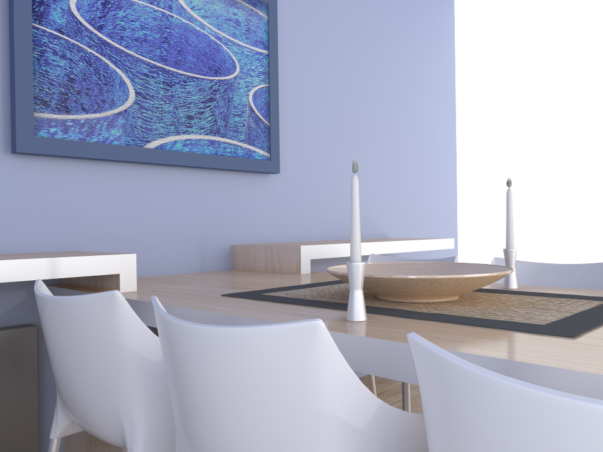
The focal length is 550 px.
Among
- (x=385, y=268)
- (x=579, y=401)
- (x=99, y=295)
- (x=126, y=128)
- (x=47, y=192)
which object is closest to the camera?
(x=579, y=401)

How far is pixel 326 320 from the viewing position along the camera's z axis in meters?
1.17

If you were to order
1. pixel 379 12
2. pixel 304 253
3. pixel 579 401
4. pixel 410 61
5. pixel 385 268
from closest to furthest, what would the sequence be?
1. pixel 579 401
2. pixel 385 268
3. pixel 304 253
4. pixel 379 12
5. pixel 410 61

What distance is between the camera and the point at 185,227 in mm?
2477

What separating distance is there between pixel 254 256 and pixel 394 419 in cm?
175

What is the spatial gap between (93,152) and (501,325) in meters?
1.64

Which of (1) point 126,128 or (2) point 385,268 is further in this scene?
(1) point 126,128

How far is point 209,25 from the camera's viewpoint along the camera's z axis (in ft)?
8.21

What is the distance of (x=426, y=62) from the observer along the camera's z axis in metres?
3.93

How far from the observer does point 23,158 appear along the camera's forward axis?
199cm

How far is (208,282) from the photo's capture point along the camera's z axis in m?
2.03

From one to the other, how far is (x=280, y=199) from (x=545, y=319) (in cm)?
189

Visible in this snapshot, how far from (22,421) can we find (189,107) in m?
1.39

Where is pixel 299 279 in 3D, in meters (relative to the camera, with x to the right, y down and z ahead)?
(-0.01, 0.21, 2.13)

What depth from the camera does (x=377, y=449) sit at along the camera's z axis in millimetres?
820

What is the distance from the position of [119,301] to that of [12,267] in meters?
0.57

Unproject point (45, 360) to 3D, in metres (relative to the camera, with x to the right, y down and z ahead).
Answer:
(-0.95, 0.50, 2.03)

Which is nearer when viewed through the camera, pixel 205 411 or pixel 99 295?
pixel 205 411

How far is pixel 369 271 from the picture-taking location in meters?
1.68

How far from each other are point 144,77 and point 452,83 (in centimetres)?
267

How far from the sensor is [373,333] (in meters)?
1.02

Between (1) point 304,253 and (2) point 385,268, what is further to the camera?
(1) point 304,253

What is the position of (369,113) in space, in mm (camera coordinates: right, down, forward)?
(421, -704, 3451)
